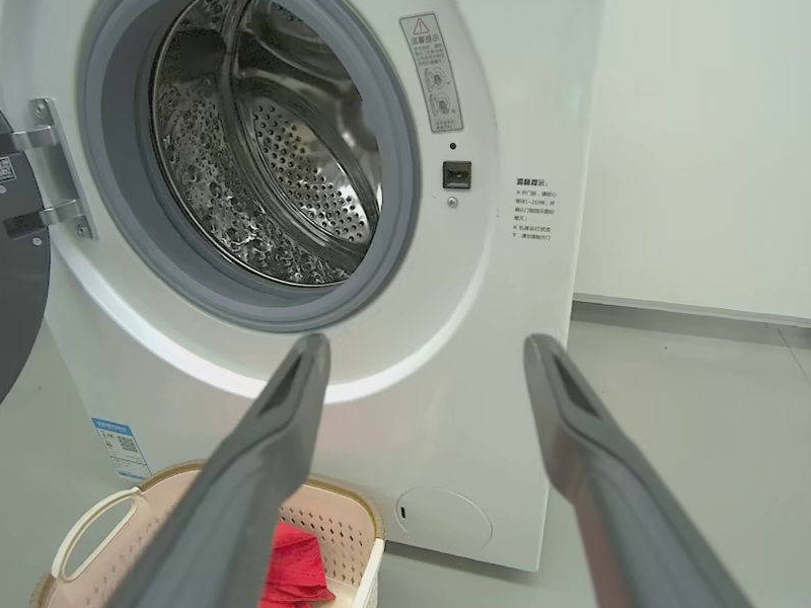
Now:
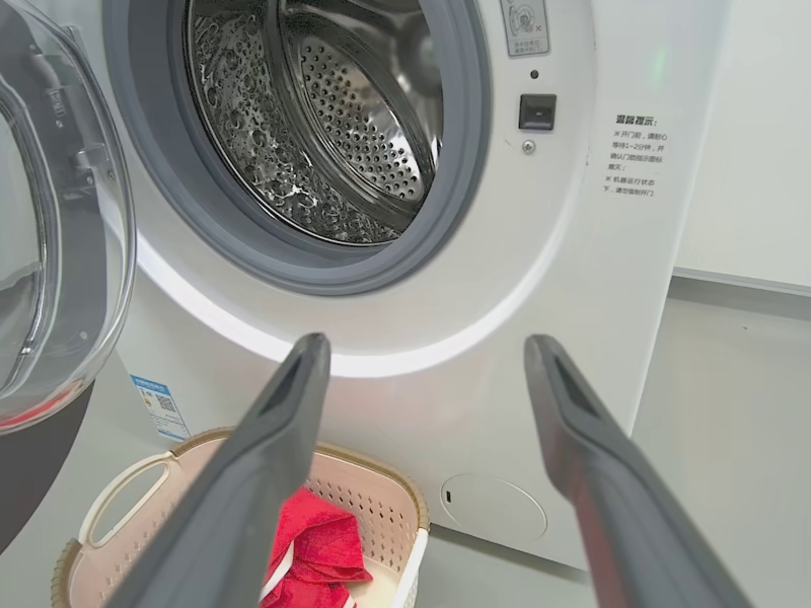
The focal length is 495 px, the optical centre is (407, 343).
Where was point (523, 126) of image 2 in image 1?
[446, 185]
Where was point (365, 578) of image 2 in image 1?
[327, 597]
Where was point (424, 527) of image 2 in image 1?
[380, 537]
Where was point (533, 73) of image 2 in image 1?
[452, 145]
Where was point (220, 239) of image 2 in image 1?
[184, 284]
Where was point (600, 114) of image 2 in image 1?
[504, 177]
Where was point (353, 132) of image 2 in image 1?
[303, 182]
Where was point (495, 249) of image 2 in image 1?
[430, 287]
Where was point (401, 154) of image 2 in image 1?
[349, 201]
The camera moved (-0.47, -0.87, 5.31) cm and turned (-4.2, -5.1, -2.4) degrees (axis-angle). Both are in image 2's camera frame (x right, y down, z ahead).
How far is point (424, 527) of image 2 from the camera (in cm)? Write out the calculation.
Same point in image 1: (380, 537)
Lens distortion: small
Without the rotation = (380, 537) rotated by (4.2, 5.1, 2.4) degrees = (417, 496)
Disparity in y = 496 − 527 = -31 px
Pixels from centre = 496 − 343 = 153 px
Depth = (focal length × move down − pixels from centre × move ahead) / disparity = (495 × (-0.87) − 153 × 5.31) / (-31) = (-430.65 − 812.43) / (-31) = -1243.08 / (-31) = 40.1 cm
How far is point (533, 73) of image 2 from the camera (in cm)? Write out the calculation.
Same point in image 1: (452, 145)
Lens distortion: small
Without the rotation = (452, 145) rotated by (4.2, 5.1, 2.4) degrees = (509, 102)
Disparity in y = 102 − 73 = 29 px
Pixels from centre = 102 − 343 = -241 px
Depth = (focal length × move down − pixels from centre × move ahead) / disparity = (495 × (-0.87) − (-241) × 5.31) / 29 = (-430.65 − (-1279.71)) / 29 = 849.06 / 29 = 29.3 cm
